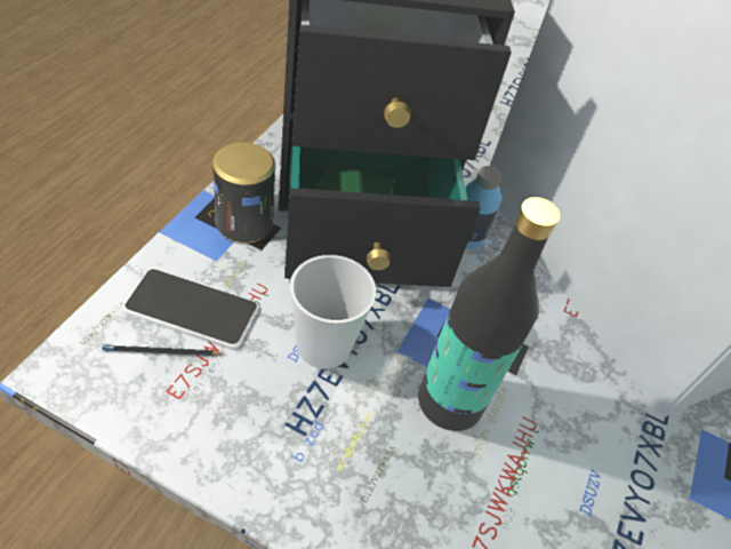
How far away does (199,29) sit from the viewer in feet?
8.634

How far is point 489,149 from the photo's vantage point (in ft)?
3.465

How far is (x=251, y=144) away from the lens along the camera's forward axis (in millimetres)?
818

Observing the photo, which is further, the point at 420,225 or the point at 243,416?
the point at 420,225

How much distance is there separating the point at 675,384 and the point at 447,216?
0.316 metres

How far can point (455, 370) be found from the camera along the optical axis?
0.651 m

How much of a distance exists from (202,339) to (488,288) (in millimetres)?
346

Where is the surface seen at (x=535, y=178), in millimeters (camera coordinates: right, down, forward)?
(222, -125, 879)

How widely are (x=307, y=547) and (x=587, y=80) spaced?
0.576 m

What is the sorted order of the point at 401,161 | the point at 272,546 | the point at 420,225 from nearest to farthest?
1. the point at 272,546
2. the point at 420,225
3. the point at 401,161

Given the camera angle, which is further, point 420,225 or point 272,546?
point 420,225

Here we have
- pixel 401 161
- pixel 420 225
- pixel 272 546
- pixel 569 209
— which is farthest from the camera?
pixel 401 161

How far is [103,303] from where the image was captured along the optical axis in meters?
0.773

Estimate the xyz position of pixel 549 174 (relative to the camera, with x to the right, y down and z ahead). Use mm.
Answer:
(234, -127, 850)

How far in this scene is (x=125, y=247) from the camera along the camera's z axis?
6.187 ft

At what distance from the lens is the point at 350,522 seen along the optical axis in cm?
65.2

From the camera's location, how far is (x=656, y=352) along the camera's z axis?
29.99 inches

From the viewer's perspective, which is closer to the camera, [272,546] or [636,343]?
[272,546]

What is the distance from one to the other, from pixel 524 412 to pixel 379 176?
0.360 metres

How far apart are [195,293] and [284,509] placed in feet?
0.908

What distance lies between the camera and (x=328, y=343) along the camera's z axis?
0.705 metres

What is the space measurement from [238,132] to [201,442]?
1.736 metres

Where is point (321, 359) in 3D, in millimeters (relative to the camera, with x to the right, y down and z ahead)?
(-48, 94, 738)
